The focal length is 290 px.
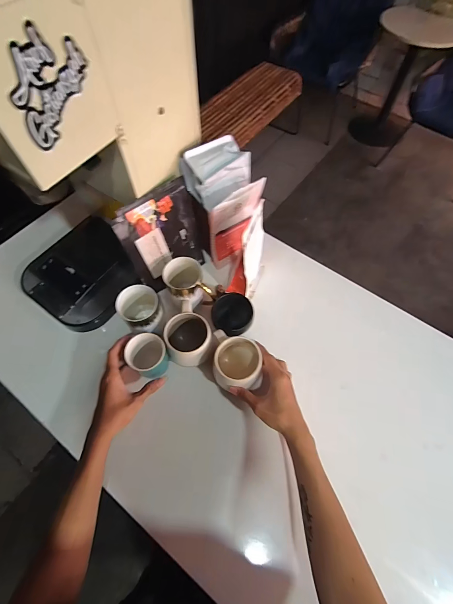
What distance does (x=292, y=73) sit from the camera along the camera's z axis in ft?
5.790

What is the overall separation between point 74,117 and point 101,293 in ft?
1.051

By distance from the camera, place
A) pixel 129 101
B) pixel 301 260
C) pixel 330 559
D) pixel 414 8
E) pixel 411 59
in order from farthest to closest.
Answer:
pixel 411 59, pixel 414 8, pixel 301 260, pixel 129 101, pixel 330 559

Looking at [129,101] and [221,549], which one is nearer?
[129,101]

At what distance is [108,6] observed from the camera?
0.295 metres

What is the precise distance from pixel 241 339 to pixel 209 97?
1.679m

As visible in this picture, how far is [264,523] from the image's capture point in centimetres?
44.0

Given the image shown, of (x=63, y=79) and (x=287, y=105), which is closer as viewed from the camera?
(x=63, y=79)

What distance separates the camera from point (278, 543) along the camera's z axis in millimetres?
426

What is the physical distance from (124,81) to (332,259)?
5.430ft

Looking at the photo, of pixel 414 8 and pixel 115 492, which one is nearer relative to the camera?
pixel 115 492

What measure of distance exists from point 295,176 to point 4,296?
75.42 inches

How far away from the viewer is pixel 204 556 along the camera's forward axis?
41.6 centimetres

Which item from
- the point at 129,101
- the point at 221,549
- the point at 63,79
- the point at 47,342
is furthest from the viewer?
the point at 47,342

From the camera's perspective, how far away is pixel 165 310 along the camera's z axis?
603 mm

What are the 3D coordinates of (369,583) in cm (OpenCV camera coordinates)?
(15.3, 30.2, 31.3)

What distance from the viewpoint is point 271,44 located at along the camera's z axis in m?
1.805

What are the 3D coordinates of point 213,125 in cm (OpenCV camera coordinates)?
(-6.9, -96.5, 160.3)

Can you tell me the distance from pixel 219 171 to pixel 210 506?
534mm

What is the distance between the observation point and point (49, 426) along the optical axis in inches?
19.49

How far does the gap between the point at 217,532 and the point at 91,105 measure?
0.591 meters

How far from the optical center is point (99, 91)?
0.333 m

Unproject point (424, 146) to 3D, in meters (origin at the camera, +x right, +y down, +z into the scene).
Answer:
(1.245, -0.975, 1.835)
